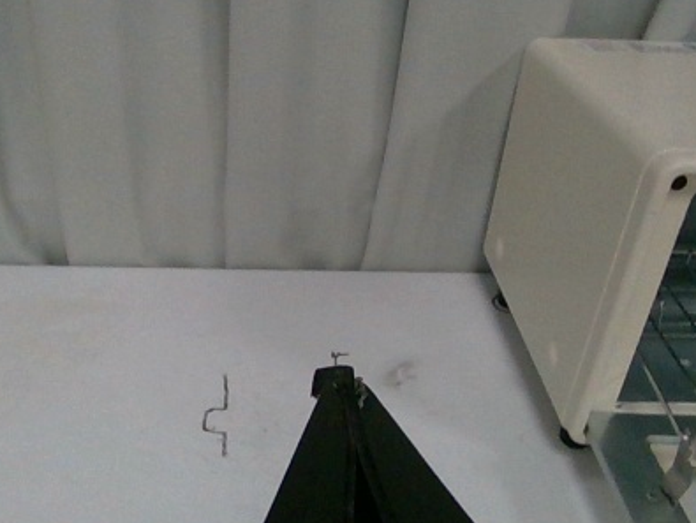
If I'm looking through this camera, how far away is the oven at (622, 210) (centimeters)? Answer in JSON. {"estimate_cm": 35.7}
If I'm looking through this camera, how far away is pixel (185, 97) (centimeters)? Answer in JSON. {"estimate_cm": 48.7}
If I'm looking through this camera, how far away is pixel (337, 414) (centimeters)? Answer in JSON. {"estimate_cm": 8.9}
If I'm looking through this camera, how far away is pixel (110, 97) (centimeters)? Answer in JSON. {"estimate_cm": 47.6}
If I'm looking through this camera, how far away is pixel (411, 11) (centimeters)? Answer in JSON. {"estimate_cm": 45.9}
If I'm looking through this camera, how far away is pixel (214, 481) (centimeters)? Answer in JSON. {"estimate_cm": 40.8}
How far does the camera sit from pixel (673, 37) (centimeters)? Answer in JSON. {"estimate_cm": 49.8}
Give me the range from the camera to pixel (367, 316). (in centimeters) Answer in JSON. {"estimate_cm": 55.5}
